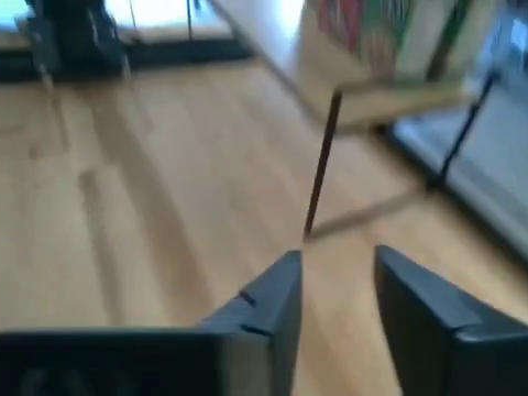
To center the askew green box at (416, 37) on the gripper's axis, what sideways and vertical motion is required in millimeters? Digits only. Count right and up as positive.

+85, +77

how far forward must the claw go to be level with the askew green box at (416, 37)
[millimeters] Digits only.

249

